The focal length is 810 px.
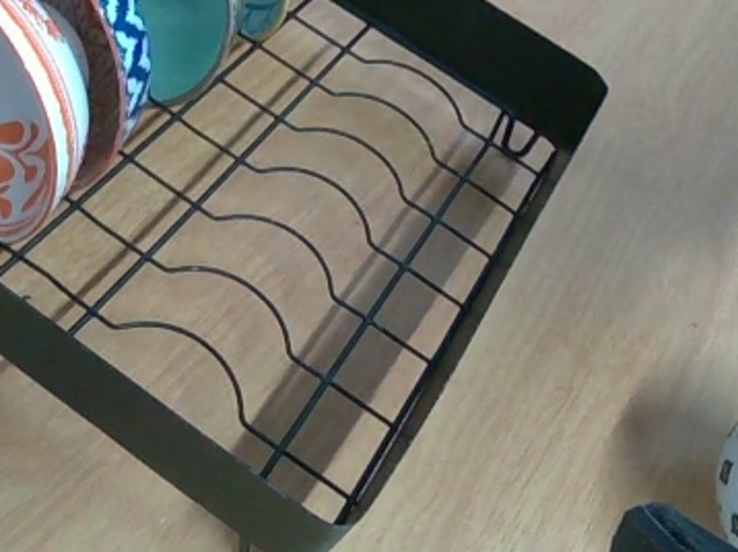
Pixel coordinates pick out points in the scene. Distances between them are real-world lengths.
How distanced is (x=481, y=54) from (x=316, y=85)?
0.294 feet

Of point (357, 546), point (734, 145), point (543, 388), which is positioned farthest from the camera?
point (734, 145)

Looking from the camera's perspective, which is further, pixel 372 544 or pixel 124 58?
pixel 372 544

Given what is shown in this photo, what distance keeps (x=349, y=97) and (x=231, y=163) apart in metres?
0.09

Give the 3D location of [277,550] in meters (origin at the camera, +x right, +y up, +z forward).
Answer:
(-0.031, -0.092, 0.270)

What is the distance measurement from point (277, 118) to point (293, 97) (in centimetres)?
2.8

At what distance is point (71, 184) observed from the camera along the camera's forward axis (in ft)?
0.94

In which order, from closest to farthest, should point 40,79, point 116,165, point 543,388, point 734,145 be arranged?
point 40,79 → point 116,165 → point 543,388 → point 734,145

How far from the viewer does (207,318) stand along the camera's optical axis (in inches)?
13.41

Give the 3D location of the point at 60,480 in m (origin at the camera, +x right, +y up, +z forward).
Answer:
(-0.113, -0.075, 0.287)

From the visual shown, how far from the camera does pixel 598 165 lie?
1.596ft

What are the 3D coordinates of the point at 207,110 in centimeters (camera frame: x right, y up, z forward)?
(-8.2, 8.4, 39.9)

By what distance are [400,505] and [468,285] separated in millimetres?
120

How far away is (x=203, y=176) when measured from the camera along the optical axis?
37.8 cm

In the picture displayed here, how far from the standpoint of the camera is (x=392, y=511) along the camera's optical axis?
32.5 cm

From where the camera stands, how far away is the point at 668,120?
21.04 inches

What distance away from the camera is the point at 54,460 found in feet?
0.95

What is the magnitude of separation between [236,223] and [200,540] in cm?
14.5

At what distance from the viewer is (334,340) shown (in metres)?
0.36

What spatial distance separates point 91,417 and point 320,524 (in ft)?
0.31

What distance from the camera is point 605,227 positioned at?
1.505 ft

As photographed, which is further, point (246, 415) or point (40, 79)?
point (246, 415)
